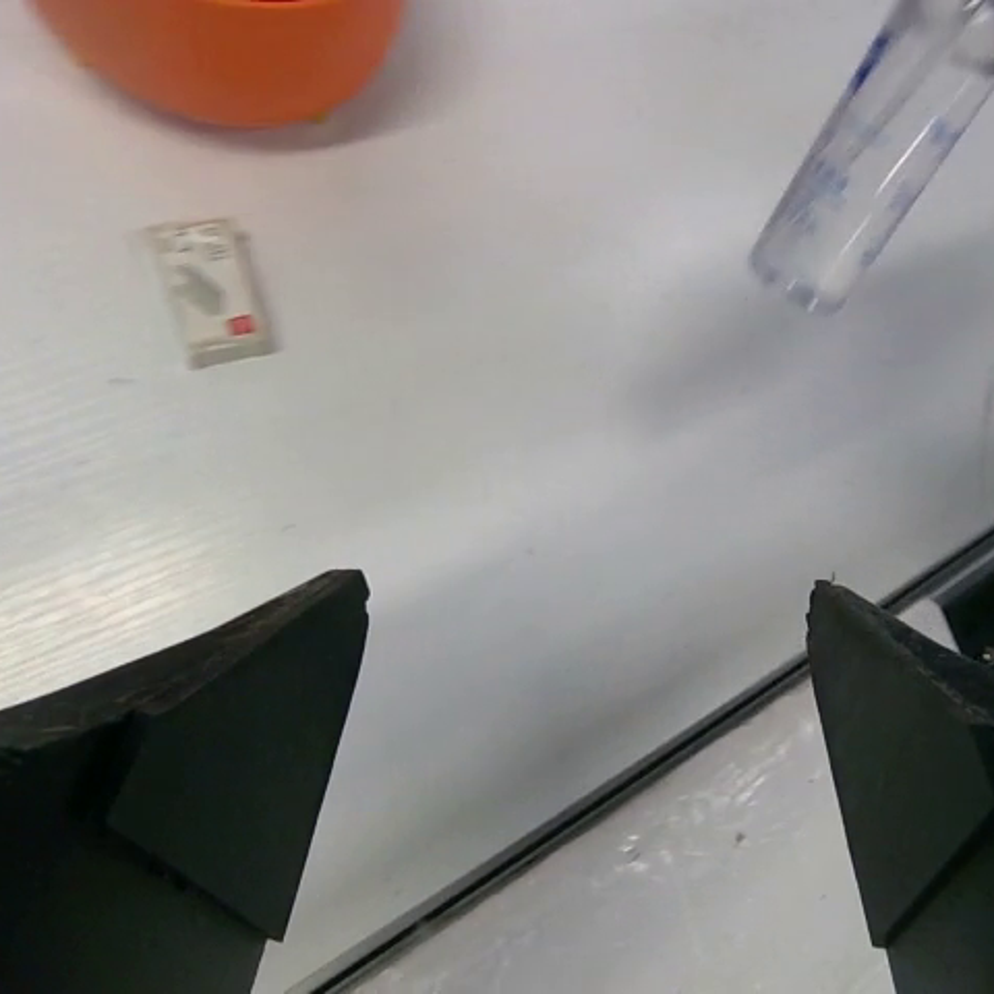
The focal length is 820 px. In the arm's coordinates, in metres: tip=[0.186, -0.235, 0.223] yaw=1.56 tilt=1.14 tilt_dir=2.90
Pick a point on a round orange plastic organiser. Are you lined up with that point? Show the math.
Round orange plastic organiser: pixel (239, 63)
Spot straight below the gripper: (375, 636)
Error right in the picture ~ -0.073 m
Error up in the picture ~ 0.195 m
Picture right, in the arm's axes = (cos(yaw), sin(yaw)) = (cos(1.56), sin(1.56)) = (0.011, 1.000)
Picture up, in the arm's axes = (-sin(yaw), cos(yaw)) = (-1.000, 0.011)
Move = error right * picture right + error up * picture up = -0.073 * (0.011, 1.000) + 0.195 * (-1.000, 0.011) = (-0.196, -0.071) m
Goal = tip + move = (0.186, -0.235) + (-0.196, -0.071) = (-0.010, -0.306) m
Length of the move = sqrt((-0.196)**2 + (-0.071)**2) = 0.208 m
Lined up (within 0.02 m)? 0.208 >= 0.02, so no
